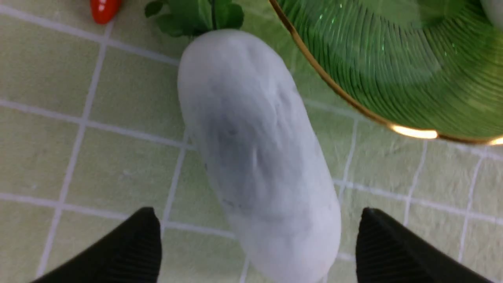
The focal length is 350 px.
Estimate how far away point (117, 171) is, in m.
0.171
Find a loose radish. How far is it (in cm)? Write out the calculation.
Location: (252, 149)
Opposite edges: (209, 180), (315, 134)
Size in pixels = √((315 − 209)² + (180 − 134)²) = 116 px
Physical size ≈ 5.1 cm
Distance from the camera = focal length × physical size ÷ size in pixels = 350 × 5.1 ÷ 116 = 15.4 cm
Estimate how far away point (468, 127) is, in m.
0.205
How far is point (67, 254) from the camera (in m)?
0.163
